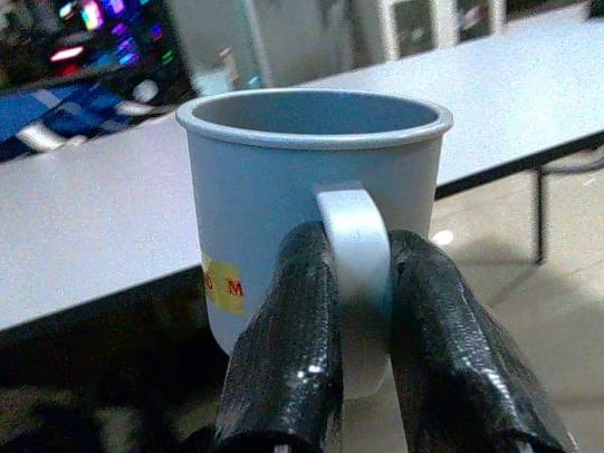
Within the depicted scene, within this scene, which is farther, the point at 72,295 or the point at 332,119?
the point at 72,295

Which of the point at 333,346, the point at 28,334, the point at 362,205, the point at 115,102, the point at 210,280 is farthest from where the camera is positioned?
the point at 115,102

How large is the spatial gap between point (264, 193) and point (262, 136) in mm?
15

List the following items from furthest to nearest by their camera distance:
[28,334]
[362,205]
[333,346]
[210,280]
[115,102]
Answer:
1. [115,102]
2. [28,334]
3. [210,280]
4. [362,205]
5. [333,346]

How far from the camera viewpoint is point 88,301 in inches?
14.58

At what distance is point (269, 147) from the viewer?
0.105 meters

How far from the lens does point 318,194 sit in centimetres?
9.8

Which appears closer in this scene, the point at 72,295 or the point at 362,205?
the point at 362,205

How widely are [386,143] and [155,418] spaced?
912mm

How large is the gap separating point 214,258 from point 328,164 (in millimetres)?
51

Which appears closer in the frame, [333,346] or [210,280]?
[333,346]

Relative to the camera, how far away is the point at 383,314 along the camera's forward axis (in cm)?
8.4

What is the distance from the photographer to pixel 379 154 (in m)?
0.102

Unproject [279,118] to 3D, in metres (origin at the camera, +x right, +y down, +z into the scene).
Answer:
(-0.008, -0.040, 0.167)

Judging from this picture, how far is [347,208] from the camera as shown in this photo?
89 millimetres

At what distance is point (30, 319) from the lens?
1.204 ft

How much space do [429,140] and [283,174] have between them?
3.8 centimetres

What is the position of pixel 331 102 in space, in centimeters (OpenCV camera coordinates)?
(1.1, -4.6, 16.5)

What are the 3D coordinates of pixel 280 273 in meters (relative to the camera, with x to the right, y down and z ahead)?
(-0.004, 0.008, 0.078)

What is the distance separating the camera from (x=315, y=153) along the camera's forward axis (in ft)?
0.332

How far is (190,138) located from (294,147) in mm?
38

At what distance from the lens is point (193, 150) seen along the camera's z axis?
126 millimetres
